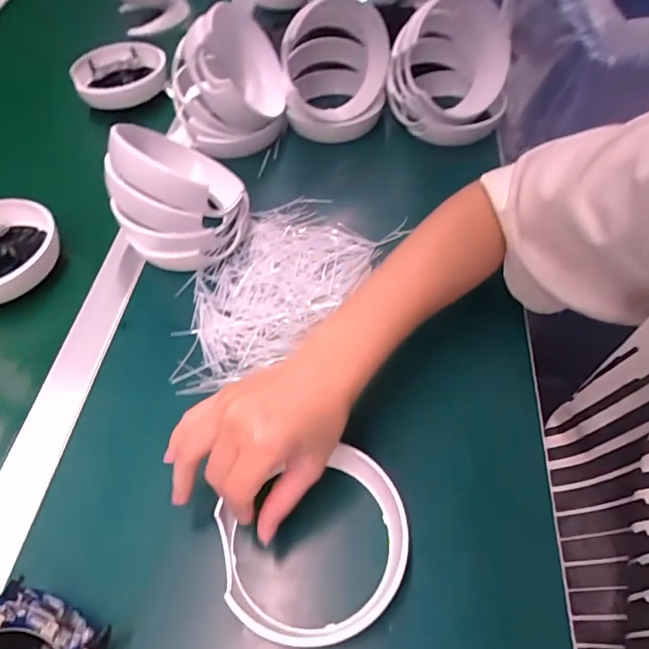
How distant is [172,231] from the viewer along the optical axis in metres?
0.42

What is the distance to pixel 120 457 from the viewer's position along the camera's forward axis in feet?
1.18

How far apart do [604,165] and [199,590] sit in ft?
1.19

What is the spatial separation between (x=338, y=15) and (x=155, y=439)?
0.48 meters

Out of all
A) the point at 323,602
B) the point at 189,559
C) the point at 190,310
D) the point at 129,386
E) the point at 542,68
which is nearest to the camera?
the point at 323,602

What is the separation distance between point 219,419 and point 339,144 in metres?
0.41

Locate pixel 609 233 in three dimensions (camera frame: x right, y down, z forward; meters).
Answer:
(0.167, -0.053, 0.296)

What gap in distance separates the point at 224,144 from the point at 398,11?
34.9 cm

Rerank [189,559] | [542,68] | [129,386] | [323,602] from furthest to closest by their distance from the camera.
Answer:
[542,68] > [129,386] > [189,559] > [323,602]

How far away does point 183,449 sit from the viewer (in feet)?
0.96

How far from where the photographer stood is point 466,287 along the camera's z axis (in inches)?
14.40

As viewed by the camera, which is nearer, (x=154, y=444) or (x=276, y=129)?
(x=154, y=444)

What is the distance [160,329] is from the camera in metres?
0.43

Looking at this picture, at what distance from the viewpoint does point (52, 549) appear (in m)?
0.32

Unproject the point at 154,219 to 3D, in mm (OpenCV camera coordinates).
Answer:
(-142, -87, 415)

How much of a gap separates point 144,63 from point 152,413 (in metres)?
0.52

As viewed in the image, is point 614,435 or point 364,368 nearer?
point 364,368

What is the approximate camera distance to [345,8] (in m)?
0.54

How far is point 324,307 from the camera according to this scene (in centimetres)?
42.8

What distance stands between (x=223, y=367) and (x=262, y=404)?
13.5 cm

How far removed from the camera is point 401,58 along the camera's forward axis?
0.53 metres

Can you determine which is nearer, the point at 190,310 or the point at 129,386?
the point at 129,386

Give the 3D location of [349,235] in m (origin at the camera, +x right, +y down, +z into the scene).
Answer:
(0.024, -0.085, 0.481)
